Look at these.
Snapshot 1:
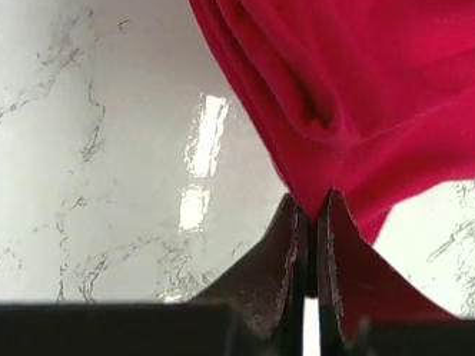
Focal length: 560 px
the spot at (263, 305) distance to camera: 8 cm.
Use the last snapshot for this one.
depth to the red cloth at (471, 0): 21 cm.
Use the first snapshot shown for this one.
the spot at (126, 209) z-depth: 22 cm.
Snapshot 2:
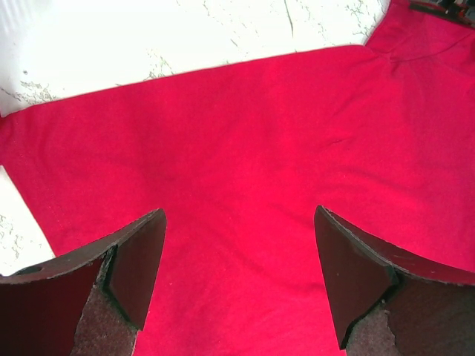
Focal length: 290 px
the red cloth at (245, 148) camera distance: 31 cm.
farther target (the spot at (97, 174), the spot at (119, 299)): The spot at (97, 174).
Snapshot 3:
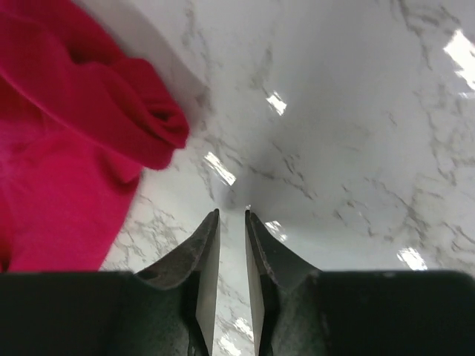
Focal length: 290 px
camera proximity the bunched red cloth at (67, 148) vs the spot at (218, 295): The bunched red cloth at (67, 148).
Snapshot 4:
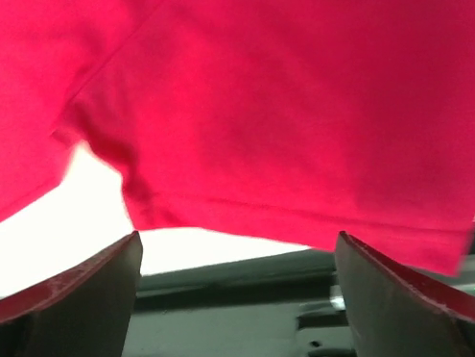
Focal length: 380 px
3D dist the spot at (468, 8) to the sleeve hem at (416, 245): 10 cm.
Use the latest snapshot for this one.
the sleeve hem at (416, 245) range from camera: 17 cm.
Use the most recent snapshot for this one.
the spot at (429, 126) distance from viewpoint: 14 cm.
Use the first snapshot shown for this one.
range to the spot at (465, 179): 26 cm.
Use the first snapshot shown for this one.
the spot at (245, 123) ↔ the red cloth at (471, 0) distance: 10 cm.
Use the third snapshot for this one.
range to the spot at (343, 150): 11 cm.
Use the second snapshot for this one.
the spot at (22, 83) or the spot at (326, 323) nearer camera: The spot at (22, 83).
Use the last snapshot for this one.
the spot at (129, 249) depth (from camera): 13 cm.
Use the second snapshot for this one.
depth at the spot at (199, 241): 30 cm.
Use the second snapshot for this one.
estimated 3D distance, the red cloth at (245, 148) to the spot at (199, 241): 11 cm.
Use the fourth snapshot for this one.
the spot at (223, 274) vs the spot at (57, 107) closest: The spot at (57, 107).
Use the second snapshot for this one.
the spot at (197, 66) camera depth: 29 cm.
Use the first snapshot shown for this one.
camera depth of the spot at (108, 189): 22 cm.
